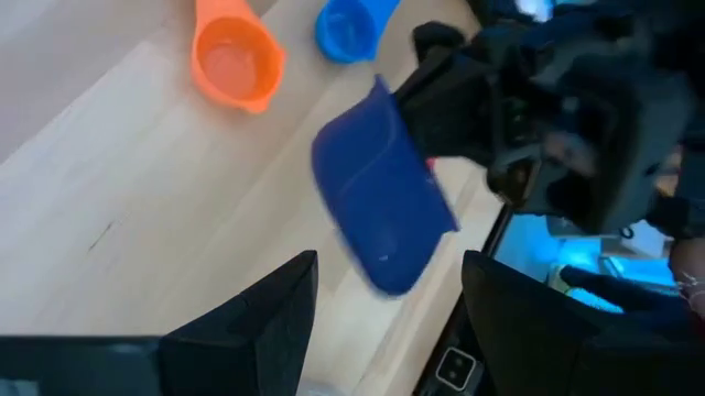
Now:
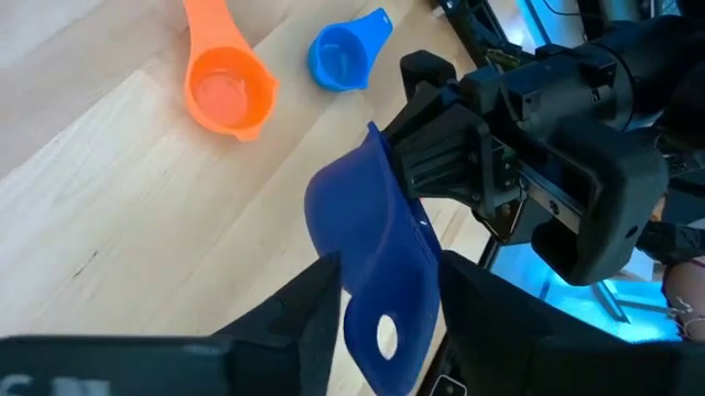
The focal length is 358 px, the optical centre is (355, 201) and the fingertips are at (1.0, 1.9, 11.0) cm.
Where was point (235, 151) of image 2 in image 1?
[245, 123]
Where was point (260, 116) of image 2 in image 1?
[268, 87]
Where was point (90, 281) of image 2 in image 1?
[105, 254]
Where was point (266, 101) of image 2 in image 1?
[273, 72]
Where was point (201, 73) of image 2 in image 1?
[207, 43]
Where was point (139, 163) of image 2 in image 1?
[150, 134]
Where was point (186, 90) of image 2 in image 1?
[194, 60]
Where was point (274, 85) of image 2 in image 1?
[281, 55]
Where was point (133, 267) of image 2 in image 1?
[148, 239]
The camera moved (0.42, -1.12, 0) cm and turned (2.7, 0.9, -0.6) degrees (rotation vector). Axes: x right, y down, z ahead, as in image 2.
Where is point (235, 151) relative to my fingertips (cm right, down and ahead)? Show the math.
Match in image 1: (245, 123)
Lens distortion: small
With the camera's turn undone = (245, 123) rotated by (-2.7, -0.9, 0.6) degrees = (241, 139)
Shift in y = 139 - 151 = -12 px
Pixels from centre = 139 - 201 = -62 px
Depth = (focal length * move down - pixels from centre * move ahead) / shift = (358 * (-1.12) - (-62) * 0) / (-12) = (-400.96 - 0) / (-12) = -400.96 / (-12) = 33.4 cm
Right of the camera = (x - centre x) * depth / focal length = (235 - 355) * 33.4 / 358 = -11.2 cm
Down from the camera = (y - centre y) * depth / focal length = (151 - 201) * 33.4 / 358 = -4.7 cm
From the fingertips = (right, down, depth) - fingertips = (-11.2, -4.7, 33.4) - (1.0, 1.9, 11.0) = (-12.2, -6.6, 22.4) cm
Would closing now pinch that exact spot? no
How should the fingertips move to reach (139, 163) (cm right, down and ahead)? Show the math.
Match in image 1: (150, 134)
Lens distortion: small
With the camera's turn undone = (150, 134) rotated by (-2.7, -0.9, 0.6) degrees = (145, 149)
Shift in y = 149 - 163 = -14 px
Pixels from centre = 149 - 201 = -52 px
Depth = (focal length * move down - pixels from centre * move ahead) / shift = (358 * (-1.12) - (-52) * 0) / (-14) = (-400.96 - 0) / (-14) = -400.96 / (-14) = 28.6 cm
Right of the camera ≈ -17.5 cm
Down from the camera ≈ -3.1 cm
From the fingertips = (right, down, depth) - fingertips = (-17.5, -3.1, 28.6) - (1.0, 1.9, 11.0) = (-18.5, -5.0, 17.6) cm
Would closing now pinch that exact spot? no
